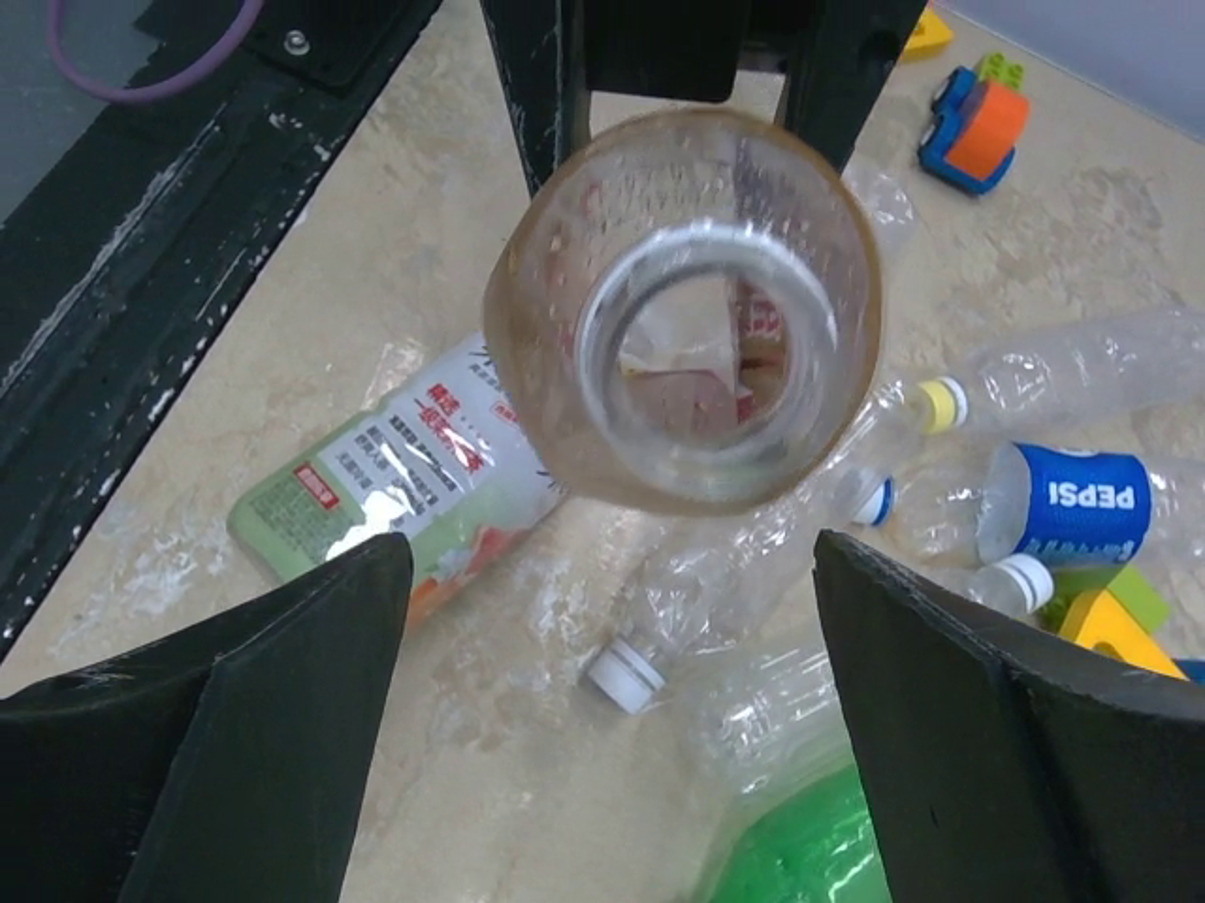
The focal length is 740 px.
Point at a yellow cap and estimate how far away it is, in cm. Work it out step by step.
Pixel: (944, 394)
Edges: (940, 379), (947, 429)
Size in the image = √((947 - 940)² + (429 - 379)²) = 50 px
True size ≈ 2.8 cm
Distance = focal length × true size / size in the image = 740 × 2.8 / 50 = 41.4 cm
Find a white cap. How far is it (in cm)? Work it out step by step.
Pixel: (622, 672)
Edges: (601, 652), (649, 700)
Size in the image = √((649 - 601)² + (700 - 652)²) = 68 px
True size ≈ 3.1 cm
Distance = focal length × true size / size in the image = 740 × 3.1 / 68 = 33.7 cm
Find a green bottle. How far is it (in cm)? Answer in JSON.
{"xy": [810, 851], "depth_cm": 31.4}
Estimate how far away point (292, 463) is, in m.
0.293
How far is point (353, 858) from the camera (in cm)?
31.6
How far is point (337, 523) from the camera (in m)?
0.281
